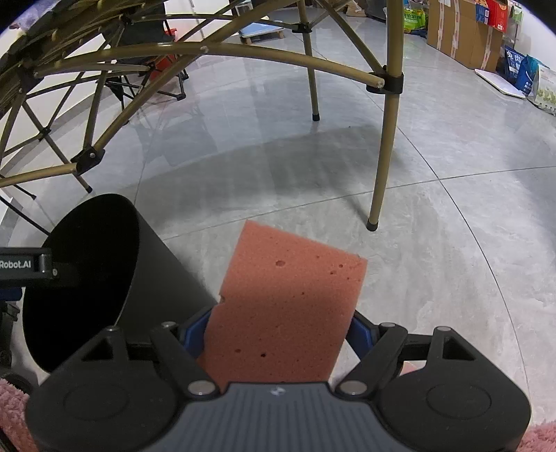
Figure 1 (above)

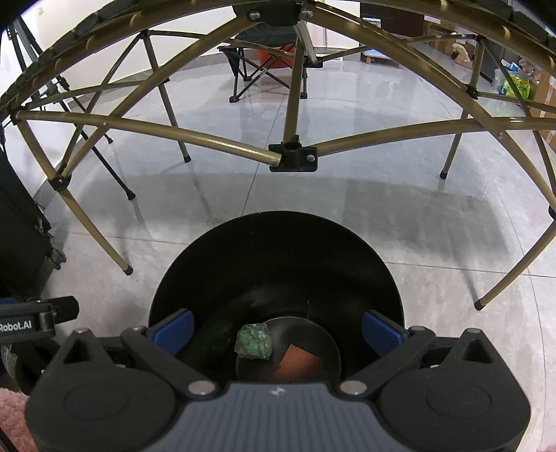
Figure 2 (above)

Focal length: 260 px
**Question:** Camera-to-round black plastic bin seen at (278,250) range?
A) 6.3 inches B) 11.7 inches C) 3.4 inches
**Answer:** B) 11.7 inches

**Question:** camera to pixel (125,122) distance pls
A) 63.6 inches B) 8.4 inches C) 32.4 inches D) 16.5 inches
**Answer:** B) 8.4 inches

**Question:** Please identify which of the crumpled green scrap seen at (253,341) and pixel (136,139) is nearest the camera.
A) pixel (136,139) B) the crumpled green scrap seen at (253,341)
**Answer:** B) the crumpled green scrap seen at (253,341)

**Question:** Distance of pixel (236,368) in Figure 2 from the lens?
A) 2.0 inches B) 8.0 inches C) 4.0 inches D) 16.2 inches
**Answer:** D) 16.2 inches

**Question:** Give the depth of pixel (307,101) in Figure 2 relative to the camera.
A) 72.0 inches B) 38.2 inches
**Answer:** B) 38.2 inches

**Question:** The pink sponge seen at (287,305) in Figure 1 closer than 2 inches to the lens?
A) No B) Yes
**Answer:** A) No

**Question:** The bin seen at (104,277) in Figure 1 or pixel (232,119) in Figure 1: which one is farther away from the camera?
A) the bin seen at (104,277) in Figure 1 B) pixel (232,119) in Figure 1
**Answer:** B) pixel (232,119) in Figure 1

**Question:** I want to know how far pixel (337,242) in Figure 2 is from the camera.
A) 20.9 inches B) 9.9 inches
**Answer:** B) 9.9 inches

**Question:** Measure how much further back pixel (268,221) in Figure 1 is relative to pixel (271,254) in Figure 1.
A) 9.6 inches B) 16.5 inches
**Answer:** B) 16.5 inches

